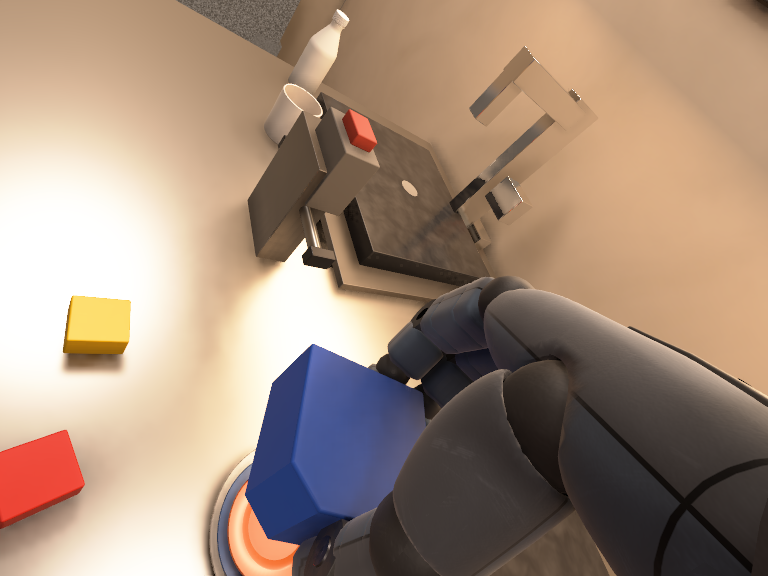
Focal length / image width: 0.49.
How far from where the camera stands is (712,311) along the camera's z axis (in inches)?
29.88

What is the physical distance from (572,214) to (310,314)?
29.18 inches

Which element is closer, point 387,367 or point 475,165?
point 387,367

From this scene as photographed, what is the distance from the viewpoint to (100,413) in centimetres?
37.0

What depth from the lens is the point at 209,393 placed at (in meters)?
0.443

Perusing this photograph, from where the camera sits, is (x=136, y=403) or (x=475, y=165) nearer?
(x=136, y=403)

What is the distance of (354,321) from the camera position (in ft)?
2.153

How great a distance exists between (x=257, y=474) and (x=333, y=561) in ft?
0.119

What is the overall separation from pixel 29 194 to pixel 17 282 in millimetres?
118

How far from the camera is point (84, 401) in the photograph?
36.7cm

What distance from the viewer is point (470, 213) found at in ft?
3.424

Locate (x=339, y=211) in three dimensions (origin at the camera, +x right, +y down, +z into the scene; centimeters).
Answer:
(-6.3, -10.9, 55.3)

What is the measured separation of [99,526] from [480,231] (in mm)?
1025

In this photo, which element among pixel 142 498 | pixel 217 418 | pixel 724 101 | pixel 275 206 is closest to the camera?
pixel 142 498

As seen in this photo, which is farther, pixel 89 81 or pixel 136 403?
pixel 89 81

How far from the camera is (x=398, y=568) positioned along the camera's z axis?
2.93 inches

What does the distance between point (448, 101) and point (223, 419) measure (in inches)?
50.71

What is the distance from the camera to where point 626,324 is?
34.09 inches

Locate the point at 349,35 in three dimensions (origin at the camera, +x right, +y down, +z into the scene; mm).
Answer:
(-170, -1247, 1924)

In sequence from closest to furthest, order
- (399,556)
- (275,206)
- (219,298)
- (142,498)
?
(399,556)
(142,498)
(219,298)
(275,206)

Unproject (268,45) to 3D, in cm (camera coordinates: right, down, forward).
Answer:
(-55.6, -116.7, 187.4)

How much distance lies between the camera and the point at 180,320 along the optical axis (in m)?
0.468

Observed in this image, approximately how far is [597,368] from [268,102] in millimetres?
951
